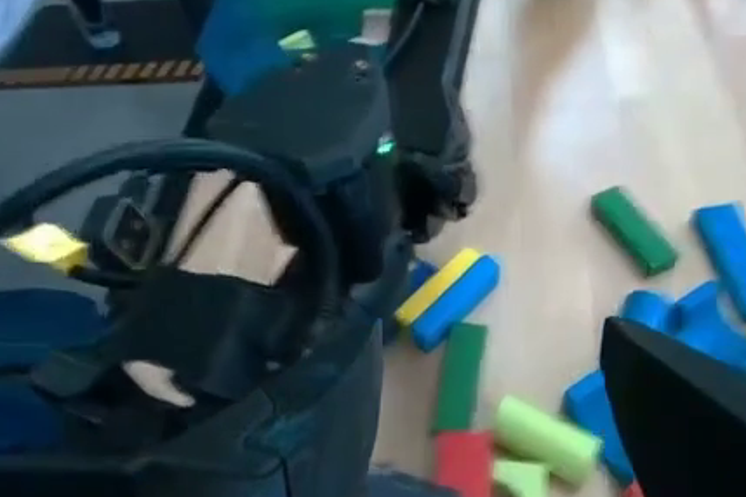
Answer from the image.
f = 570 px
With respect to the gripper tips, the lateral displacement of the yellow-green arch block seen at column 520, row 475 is 3.5 centimeters to the right.
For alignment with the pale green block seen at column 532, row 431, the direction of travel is right.
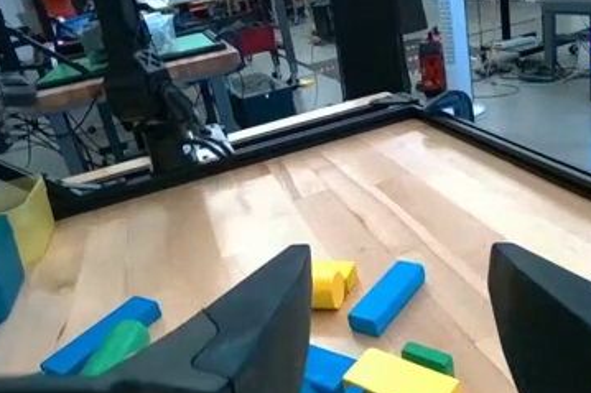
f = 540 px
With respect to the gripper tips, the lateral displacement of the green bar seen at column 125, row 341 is 17.0 centimeters to the left.
